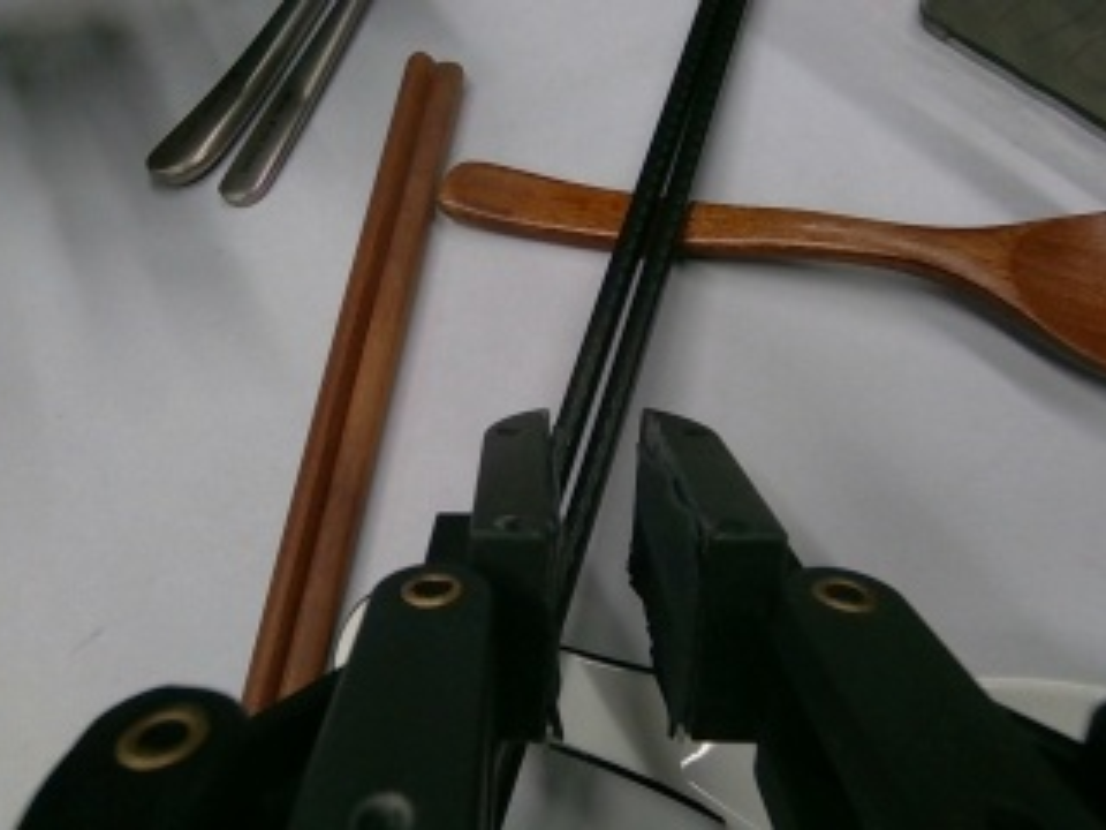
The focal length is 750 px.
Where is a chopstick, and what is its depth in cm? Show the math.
Pixel: (336, 465)
Edges: (327, 380), (388, 395)
Apparent size = sqrt((388 - 327)^2 + (395 - 380)^2) = 63 px
True size: about 1.3 cm
Distance = focal length * true size / apparent size = 750 * 1.3 / 63 = 15.5 cm
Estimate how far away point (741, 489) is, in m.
0.075
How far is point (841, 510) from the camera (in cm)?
12.9
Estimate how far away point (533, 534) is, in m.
0.070
